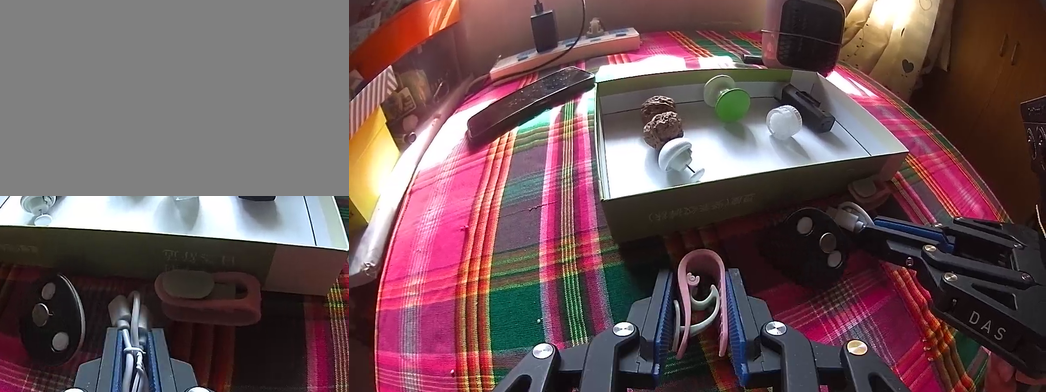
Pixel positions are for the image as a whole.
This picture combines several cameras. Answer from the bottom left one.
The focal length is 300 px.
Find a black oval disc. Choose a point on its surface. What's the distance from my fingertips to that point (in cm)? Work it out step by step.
Where the fingertips would meet: pixel (133, 345), depth: about 12.9 cm
Black oval disc: pixel (53, 320), depth: about 13.4 cm
Ahead = object depth - fingertip depth = 13.4 - 12.9 = 0.5 cm
Right of the fingertips: about -3.7 cm
Down from the fingertips: about -0.9 cm
Total distance = sqrt(ahead^2 + right^2 + down^2) = sqrt(0.5^2 + (-3.7)^2 + (-0.9)^2) = 3.8 cm
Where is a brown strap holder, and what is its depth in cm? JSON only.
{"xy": [208, 299], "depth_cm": 12.6}
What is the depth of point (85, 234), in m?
0.14
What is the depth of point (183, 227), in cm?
18.3
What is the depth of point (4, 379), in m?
0.14
